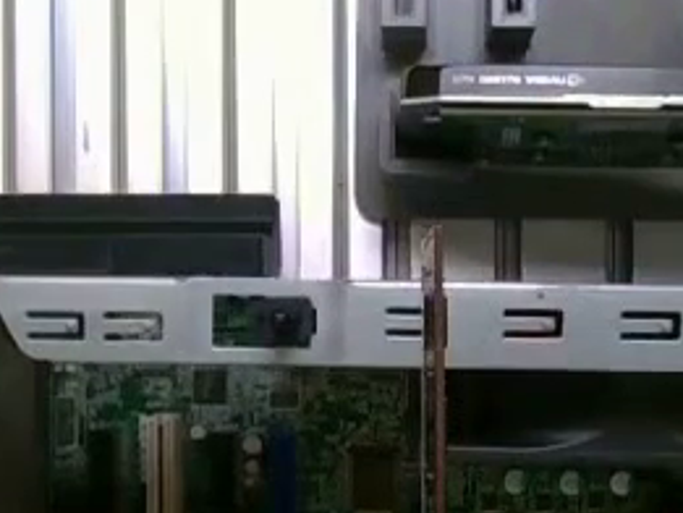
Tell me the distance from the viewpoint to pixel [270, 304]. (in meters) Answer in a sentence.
Looking through the camera, pixel [270, 304] is about 0.196 meters away.
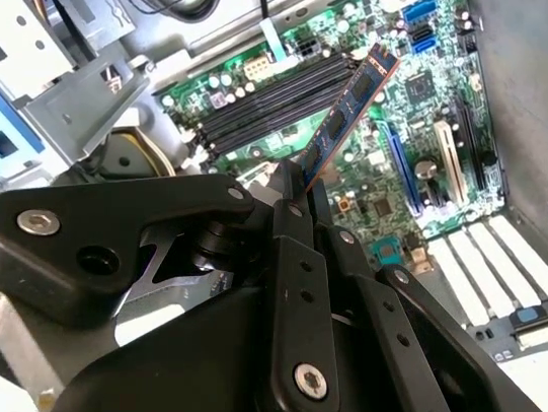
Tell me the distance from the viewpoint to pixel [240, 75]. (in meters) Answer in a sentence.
Looking through the camera, pixel [240, 75] is about 0.315 meters away.
